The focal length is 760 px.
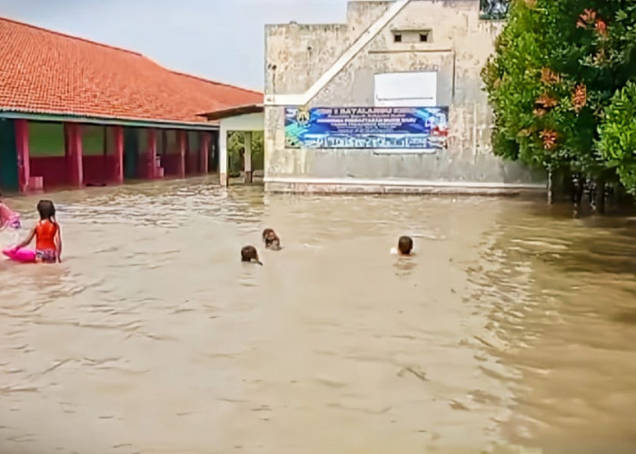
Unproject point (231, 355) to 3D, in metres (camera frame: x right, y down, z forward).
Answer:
(-0.74, 1.10, 6.45)

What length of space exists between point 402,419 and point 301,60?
2093 centimetres

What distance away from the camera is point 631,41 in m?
8.63

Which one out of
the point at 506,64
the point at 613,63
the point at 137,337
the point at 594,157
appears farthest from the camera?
the point at 506,64

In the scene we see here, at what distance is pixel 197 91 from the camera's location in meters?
39.9

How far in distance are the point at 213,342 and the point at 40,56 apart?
24152mm

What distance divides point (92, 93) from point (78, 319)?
21516mm

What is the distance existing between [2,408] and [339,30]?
21.2 meters

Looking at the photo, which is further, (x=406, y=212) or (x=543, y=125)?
(x=406, y=212)

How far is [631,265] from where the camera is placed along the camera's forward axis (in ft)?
36.0

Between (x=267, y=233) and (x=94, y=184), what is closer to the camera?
(x=267, y=233)

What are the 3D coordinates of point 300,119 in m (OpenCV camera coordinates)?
(-0.58, -3.54, 24.83)

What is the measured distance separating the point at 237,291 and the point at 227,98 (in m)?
35.0

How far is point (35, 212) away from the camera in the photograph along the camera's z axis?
722 inches

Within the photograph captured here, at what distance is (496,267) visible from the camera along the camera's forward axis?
35.6ft

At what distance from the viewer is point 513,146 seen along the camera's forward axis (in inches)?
786

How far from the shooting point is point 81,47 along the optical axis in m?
32.0

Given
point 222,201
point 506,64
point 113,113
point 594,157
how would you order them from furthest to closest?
1. point 113,113
2. point 222,201
3. point 506,64
4. point 594,157

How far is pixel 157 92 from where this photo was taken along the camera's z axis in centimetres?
3369

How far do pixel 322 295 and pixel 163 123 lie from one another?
71.6 ft

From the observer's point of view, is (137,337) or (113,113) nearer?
(137,337)

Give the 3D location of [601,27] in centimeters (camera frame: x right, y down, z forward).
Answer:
(333, -235, 889)

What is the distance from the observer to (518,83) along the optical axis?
14.7 meters
